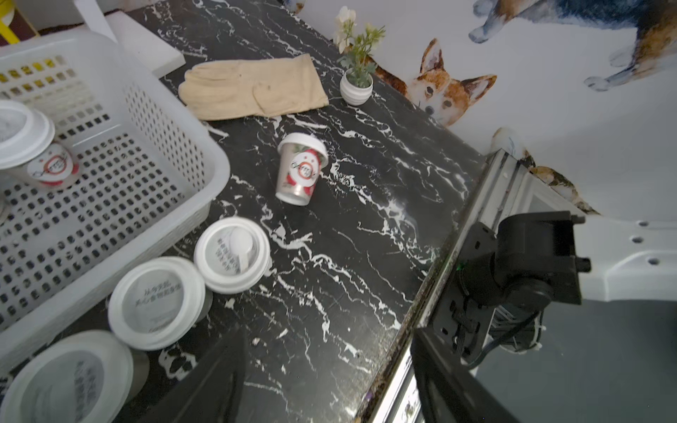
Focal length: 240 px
Query: How far should you strafe to line up with the white basket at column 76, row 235?
A: right: 29 centimeters
B: left: 29 centimeters
Result: B
Query: How far should you strafe to line up with the yogurt lid at column 156, row 303?
A: left: 15 centimeters
B: right: 15 centimeters
Result: A
Query: How far should you strafe to line up with the cup lid at column 231, row 257?
A: left: 10 centimeters
B: right: 10 centimeters
Result: A
Query: What's the camera's distance to the yogurt lid at column 156, row 303?
A: 21 centimeters
B: 44 centimeters
Result: A
Query: Estimate the distance between the camera and the cup lid at column 231, row 257.
A: 33 centimeters
B: 23 centimeters
C: 47 centimeters
D: 17 centimeters
Result: B
Query: find the forward offset of the white basket from the fingertips along the tool axis
A: 17 centimeters
B: 11 centimeters
C: 26 centimeters
Result: A
